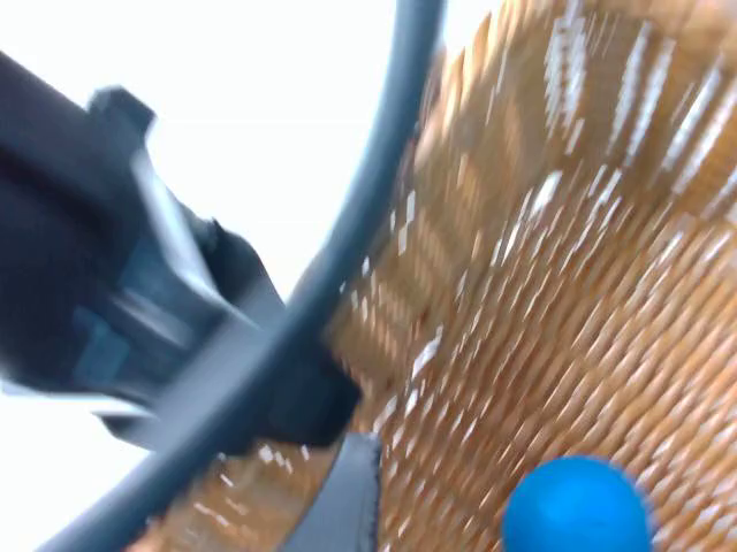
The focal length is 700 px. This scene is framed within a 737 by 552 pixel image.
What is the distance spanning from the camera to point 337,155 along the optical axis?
0.431 m

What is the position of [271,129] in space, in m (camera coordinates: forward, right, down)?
(0.443, -0.061, -0.105)

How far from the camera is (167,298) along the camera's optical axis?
16.5cm

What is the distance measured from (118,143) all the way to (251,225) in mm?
271

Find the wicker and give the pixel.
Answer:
(599, 230)

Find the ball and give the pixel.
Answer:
(576, 506)

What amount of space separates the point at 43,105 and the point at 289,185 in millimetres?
291

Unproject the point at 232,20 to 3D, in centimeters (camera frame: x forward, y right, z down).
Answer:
(48.2, -9.2, -18.8)

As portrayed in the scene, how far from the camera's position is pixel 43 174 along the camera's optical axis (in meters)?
0.138

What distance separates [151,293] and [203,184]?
0.282 meters

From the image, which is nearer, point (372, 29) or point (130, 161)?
point (130, 161)

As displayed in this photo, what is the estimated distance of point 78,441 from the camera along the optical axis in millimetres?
403

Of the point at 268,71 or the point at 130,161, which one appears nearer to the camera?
the point at 130,161

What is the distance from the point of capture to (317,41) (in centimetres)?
46.7

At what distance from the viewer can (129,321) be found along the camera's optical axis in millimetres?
166

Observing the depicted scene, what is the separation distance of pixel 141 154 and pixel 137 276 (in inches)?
1.12

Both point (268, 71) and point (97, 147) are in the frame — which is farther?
point (268, 71)

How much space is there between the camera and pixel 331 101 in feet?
1.476

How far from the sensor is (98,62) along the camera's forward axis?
1.553 feet
